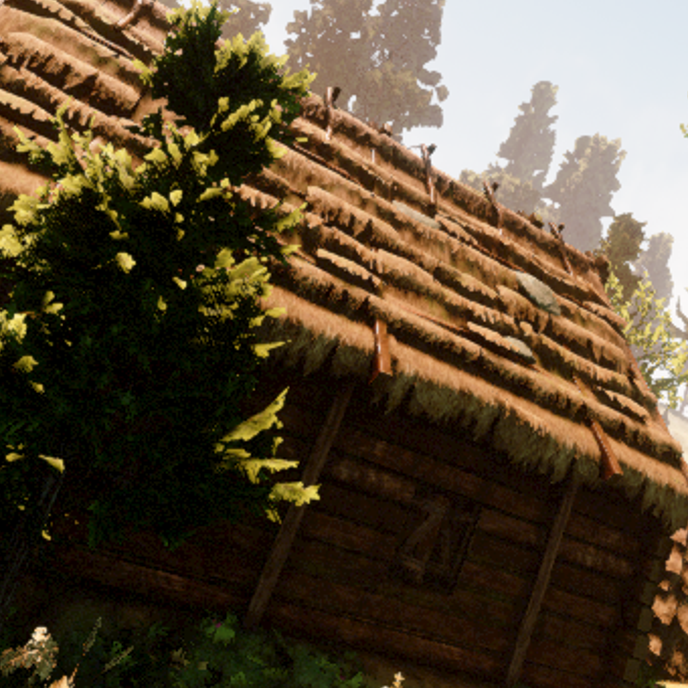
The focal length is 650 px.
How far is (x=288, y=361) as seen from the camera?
794cm

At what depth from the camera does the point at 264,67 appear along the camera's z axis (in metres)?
5.36

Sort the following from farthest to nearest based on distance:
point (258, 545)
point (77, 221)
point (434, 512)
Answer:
point (434, 512), point (258, 545), point (77, 221)

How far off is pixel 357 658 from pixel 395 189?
23.6 ft

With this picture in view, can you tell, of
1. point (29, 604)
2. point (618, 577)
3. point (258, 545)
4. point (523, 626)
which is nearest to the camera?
point (29, 604)

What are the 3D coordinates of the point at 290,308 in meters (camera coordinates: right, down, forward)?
(-0.62, -0.48, 8.01)

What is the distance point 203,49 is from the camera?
5157 mm

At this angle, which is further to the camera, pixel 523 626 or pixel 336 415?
pixel 523 626

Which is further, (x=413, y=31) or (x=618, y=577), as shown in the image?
(x=413, y=31)

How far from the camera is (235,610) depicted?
8.38m

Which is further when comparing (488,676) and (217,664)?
(488,676)

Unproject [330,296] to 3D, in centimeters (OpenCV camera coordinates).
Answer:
(-14, -67, 847)

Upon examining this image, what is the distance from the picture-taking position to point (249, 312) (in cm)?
606

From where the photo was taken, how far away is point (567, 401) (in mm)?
10046

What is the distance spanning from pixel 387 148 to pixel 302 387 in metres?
5.92

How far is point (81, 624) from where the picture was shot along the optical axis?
7316 mm

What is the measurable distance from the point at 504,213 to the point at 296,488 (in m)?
9.37

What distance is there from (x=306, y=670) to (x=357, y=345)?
12.2 feet

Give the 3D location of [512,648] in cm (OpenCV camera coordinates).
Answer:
(247, 426, 974)

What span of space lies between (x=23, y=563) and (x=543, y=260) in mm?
10492

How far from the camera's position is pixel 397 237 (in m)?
10.3

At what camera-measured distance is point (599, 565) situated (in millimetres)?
10270

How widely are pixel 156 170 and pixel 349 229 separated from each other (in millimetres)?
5664
